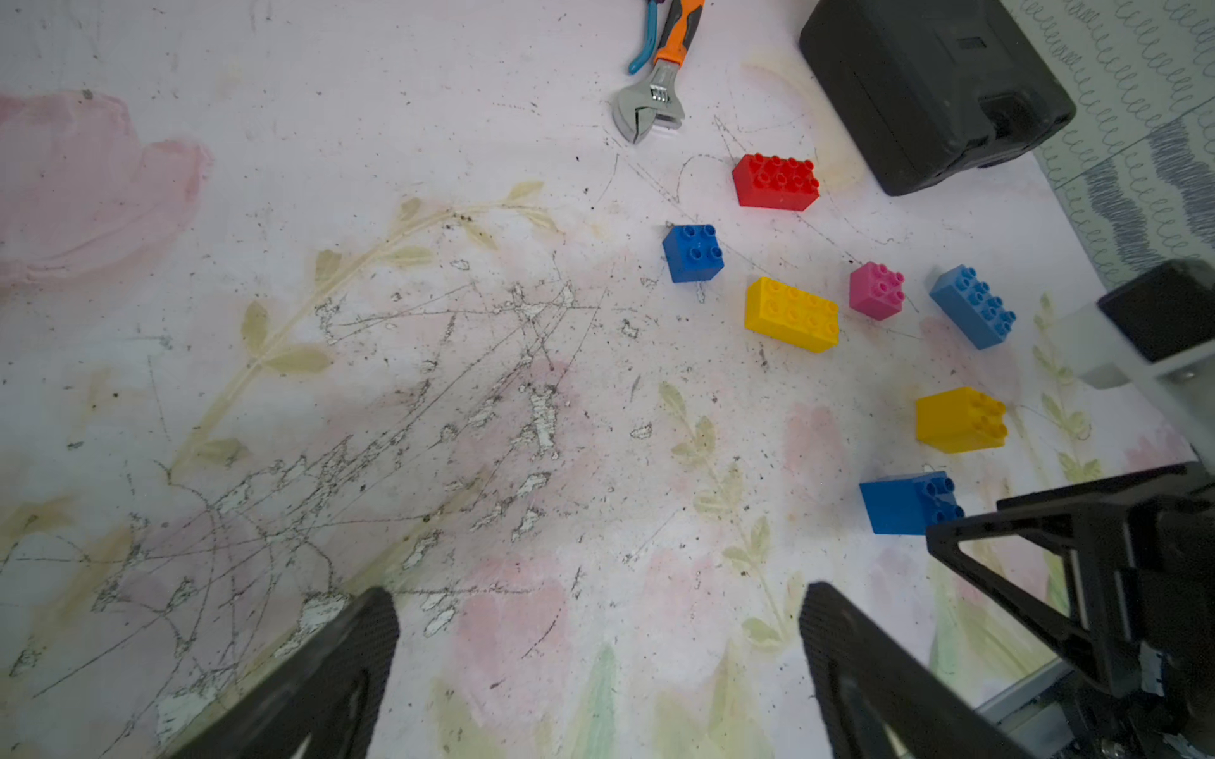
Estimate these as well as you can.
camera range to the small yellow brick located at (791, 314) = 29.5 centimetres
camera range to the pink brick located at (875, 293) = 33.0 centimetres
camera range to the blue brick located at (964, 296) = 36.2 centimetres
